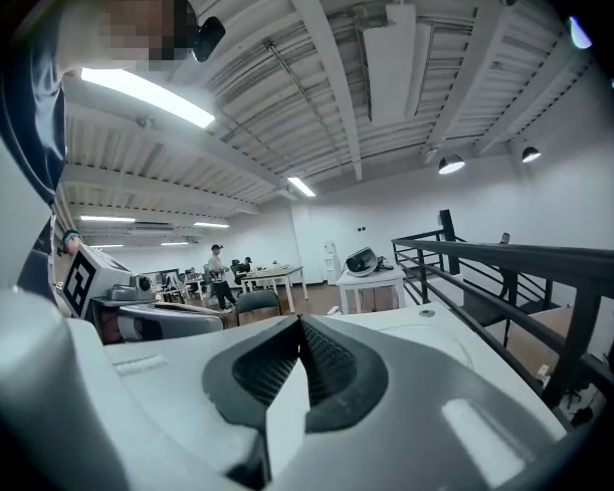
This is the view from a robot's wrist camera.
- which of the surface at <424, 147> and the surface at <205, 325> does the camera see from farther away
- the surface at <424, 147>
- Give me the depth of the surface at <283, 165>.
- roughly 2.83 m
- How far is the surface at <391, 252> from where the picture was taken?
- roughly 3.44 m
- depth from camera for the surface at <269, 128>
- roughly 1.76 m
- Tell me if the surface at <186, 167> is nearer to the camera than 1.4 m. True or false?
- false
